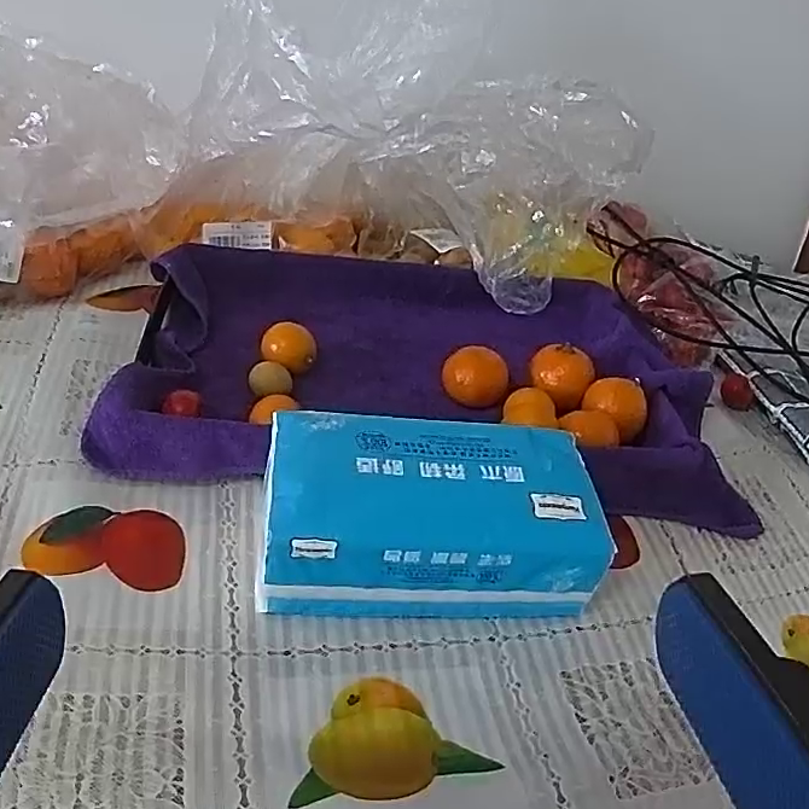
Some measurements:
Prompt: Which side is the orange near column 611, row 395 on compared to the purple towel near column 383, row 324 in the image, right or left?
Response: right

Prompt: Which horizontal direction in the frame leads the blue tissue pack to the orange near column 611, row 395?
Response: right

Prompt: Destination is the purple towel near column 383, row 324. Moving the blue tissue pack there: closer to the camera or farther from the camera?
Response: farther

Prompt: Tell me whether the purple towel near column 383, row 324 needs to go down or up in the image to reach the blue tissue pack.
Response: down

Prompt: Fingers open to 0.04 m. Is the blue tissue pack narrow enough for them? True or false?
Response: false

